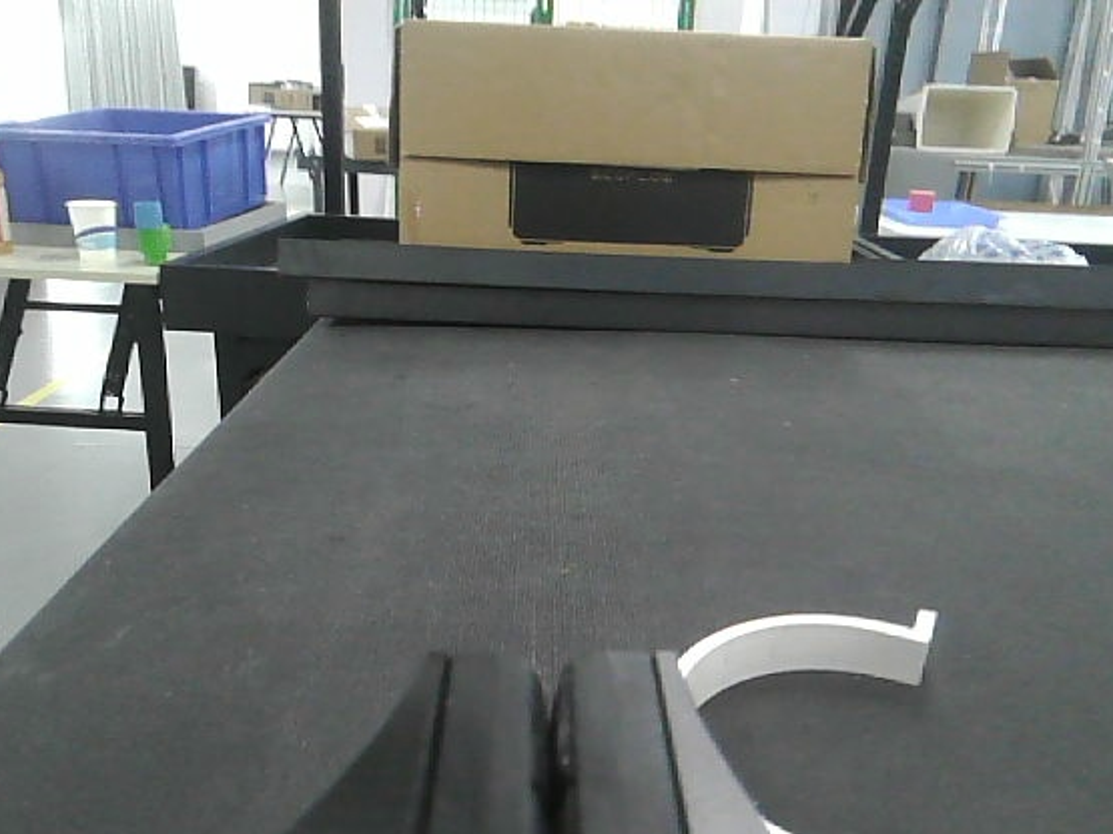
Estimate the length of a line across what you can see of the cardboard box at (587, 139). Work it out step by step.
Physical size ~ 46.7 cm
Edges: (398, 132), (861, 151)
Size in the image = sqrt((861 - 398)**2 + (151 - 132)**2) = 463 px
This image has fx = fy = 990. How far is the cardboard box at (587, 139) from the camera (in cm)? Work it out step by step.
Depth = focal length * physical size / size in the image = 990 * 46.7 / 463 = 99.9 cm
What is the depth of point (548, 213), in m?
1.02
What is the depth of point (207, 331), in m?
1.41
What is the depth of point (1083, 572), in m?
0.54
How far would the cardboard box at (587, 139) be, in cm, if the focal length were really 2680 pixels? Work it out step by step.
Depth = focal length * physical size / size in the image = 2680 * 46.7 / 463 = 270.3 cm
